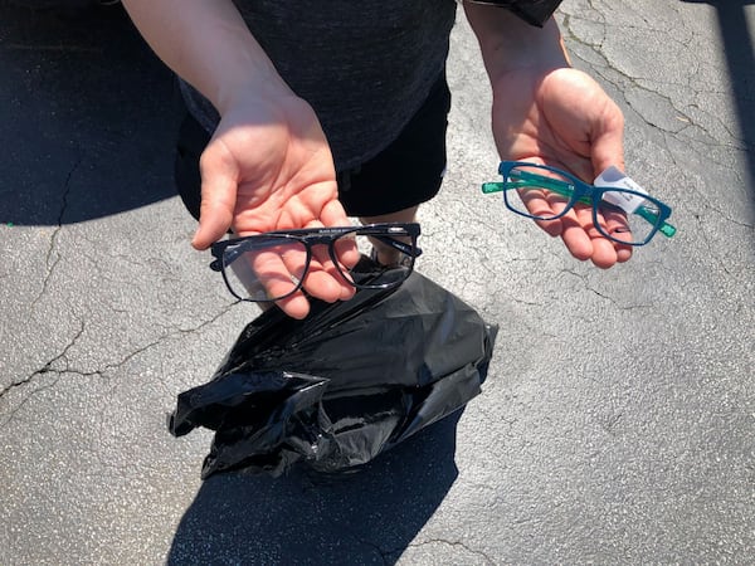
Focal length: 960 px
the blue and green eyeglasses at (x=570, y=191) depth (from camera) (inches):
29.6
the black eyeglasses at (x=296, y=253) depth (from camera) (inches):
26.7
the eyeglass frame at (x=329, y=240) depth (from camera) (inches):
27.1
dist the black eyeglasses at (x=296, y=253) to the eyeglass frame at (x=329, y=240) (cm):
2.6
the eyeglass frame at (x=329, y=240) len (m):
0.146
